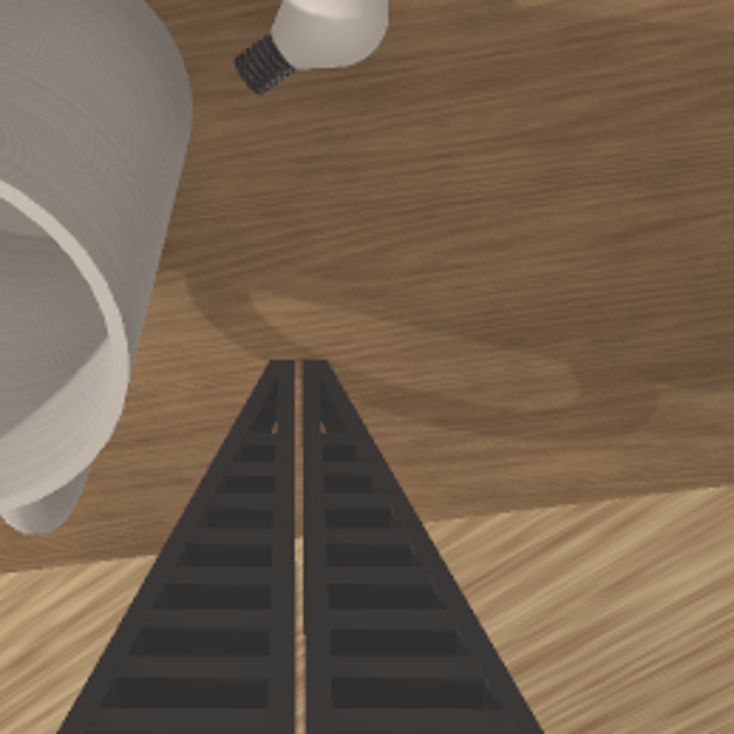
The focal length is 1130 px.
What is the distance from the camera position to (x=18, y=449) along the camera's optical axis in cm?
23.7

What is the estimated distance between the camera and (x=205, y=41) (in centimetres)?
28.1

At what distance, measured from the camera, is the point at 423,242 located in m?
0.320

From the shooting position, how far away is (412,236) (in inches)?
12.53

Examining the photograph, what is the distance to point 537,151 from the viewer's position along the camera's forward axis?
0.303m

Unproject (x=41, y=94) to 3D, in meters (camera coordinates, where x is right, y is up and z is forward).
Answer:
(-0.063, 0.052, 0.208)

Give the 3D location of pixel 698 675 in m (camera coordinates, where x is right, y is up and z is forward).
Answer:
(0.118, -0.108, 0.434)

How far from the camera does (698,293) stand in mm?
333

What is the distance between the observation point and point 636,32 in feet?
0.930

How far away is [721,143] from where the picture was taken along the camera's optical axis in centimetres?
30.3

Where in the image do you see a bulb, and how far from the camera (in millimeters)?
(318, 24), 253 millimeters
